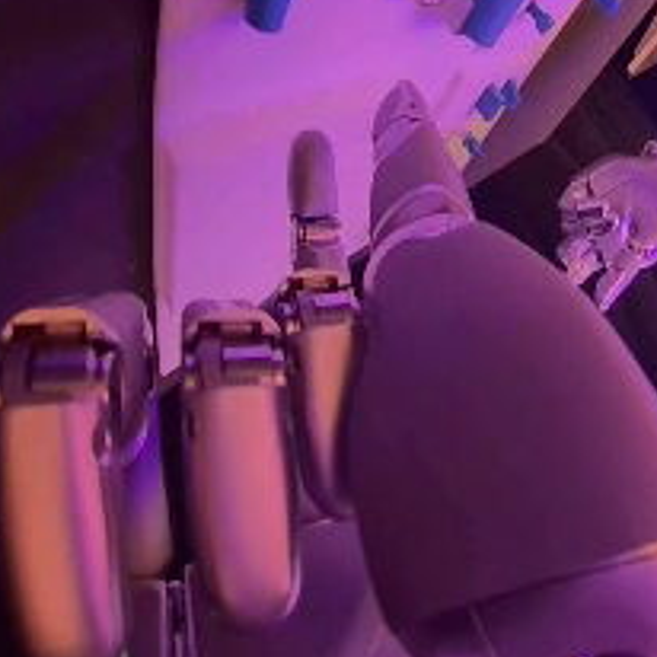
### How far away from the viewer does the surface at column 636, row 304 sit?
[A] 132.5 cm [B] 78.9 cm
A

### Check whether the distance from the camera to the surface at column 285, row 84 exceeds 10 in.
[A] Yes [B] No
B

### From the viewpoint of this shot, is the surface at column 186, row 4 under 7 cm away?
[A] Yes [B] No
B

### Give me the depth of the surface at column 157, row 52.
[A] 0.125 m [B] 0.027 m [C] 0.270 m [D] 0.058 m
A

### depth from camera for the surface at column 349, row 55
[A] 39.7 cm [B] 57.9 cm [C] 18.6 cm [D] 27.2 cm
C

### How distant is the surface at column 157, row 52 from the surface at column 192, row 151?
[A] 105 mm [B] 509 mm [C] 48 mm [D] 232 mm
C

